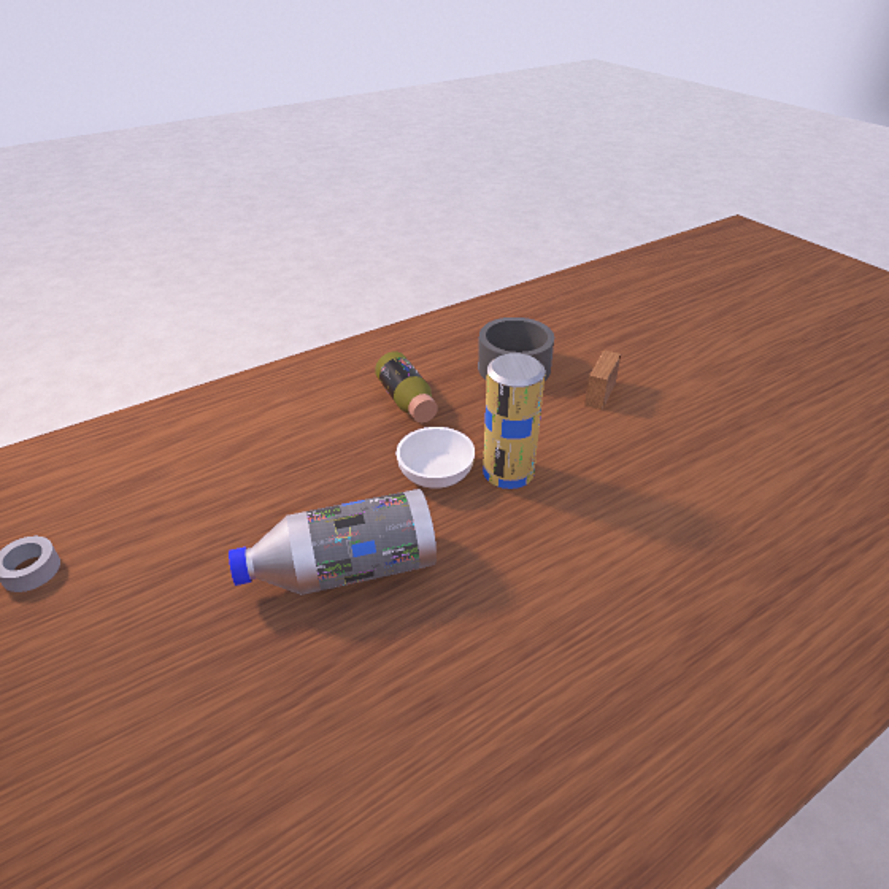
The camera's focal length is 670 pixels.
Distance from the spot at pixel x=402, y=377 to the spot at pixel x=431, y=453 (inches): 4.1
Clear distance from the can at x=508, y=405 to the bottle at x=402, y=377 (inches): 3.5
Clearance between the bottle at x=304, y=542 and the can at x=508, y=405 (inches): 3.6
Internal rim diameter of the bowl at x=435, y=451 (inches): 2.9
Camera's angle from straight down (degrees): 50
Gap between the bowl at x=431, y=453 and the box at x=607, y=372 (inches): 6.7
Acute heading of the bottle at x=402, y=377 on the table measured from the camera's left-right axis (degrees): 64
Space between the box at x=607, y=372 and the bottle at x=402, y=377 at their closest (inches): 6.9
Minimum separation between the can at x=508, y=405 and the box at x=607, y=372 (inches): 5.1
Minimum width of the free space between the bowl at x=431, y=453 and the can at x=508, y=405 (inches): 0.4
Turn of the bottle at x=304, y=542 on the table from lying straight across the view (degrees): 16
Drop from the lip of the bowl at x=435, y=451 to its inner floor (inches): 0.9
